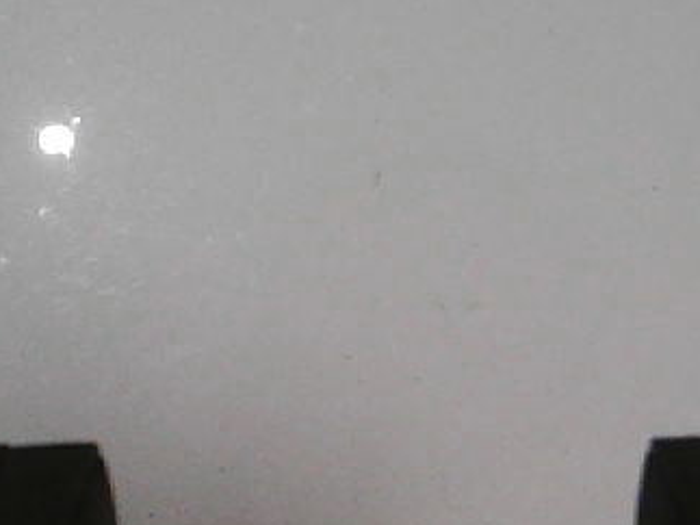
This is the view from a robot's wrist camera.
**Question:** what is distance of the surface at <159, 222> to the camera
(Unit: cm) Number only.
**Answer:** 38.8

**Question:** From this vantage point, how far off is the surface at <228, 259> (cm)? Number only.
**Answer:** 38.4

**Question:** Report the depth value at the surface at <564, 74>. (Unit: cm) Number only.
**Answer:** 43.6

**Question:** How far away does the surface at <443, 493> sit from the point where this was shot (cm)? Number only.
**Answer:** 35.4

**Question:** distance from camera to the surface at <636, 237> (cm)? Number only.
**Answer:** 40.5

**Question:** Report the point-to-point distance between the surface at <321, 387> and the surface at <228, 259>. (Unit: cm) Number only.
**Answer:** 5.8

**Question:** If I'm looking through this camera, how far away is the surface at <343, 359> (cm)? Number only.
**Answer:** 37.2

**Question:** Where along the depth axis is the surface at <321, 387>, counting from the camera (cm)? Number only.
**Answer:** 36.6

